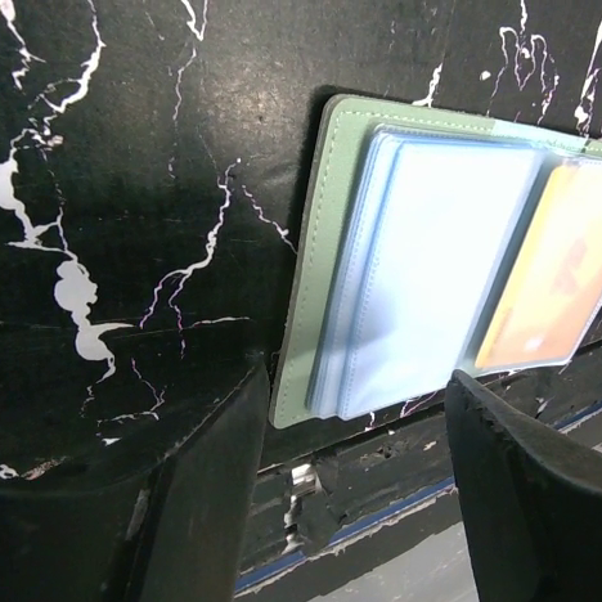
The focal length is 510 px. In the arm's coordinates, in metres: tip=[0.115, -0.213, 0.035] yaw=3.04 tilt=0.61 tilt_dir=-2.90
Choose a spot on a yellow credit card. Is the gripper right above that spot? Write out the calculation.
Yellow credit card: pixel (596, 205)
Where the gripper would land: (335, 355)
Error right in the image ≈ 0.105 m
Error up in the image ≈ 0.026 m
Image right, in the arm's axes = (cos(yaw), sin(yaw)) = (cos(3.04), sin(3.04)) = (-0.995, 0.101)
Image up, in the arm's axes = (-sin(yaw), cos(yaw)) = (-0.101, -0.995)
Move = error right × image right + error up × image up = 0.105 × (-0.995, 0.101) + 0.026 × (-0.101, -0.995) = (-0.107, -0.015) m
New position = tip + move = (0.115, -0.213) + (-0.107, -0.015) = (0.008, -0.228) m
Distance to move = √((-0.107)² + (-0.015)²) = 0.108 m
Lined up (within 0.02 m)? 0.108 ≥ 0.02, so no
